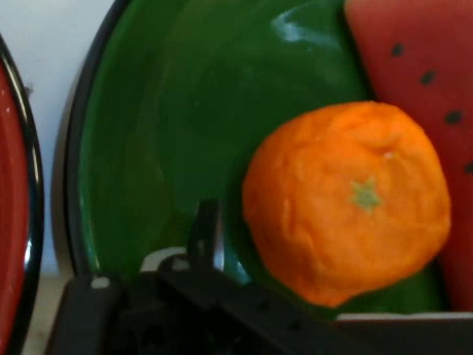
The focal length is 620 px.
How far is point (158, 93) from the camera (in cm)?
22.0
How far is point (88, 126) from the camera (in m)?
0.192
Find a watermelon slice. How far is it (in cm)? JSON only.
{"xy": [465, 47], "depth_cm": 22.0}
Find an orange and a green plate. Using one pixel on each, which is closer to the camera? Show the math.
Orange: at (346, 200), depth ≈ 17.9 cm
Green plate: at (225, 40), depth ≈ 23.4 cm
Depths: 17.9 < 23.4
Closer: orange
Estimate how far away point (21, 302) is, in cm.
17.2
